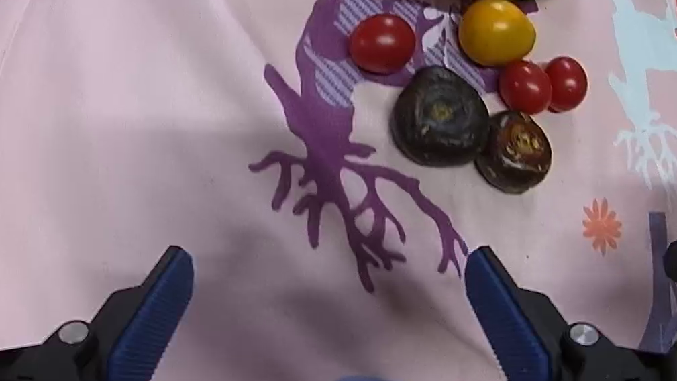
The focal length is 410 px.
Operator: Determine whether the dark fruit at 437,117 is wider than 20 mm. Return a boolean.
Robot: True
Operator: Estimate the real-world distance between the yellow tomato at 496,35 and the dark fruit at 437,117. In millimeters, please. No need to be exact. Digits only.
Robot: 59
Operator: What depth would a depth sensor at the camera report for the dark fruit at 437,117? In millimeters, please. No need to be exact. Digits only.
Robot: 181
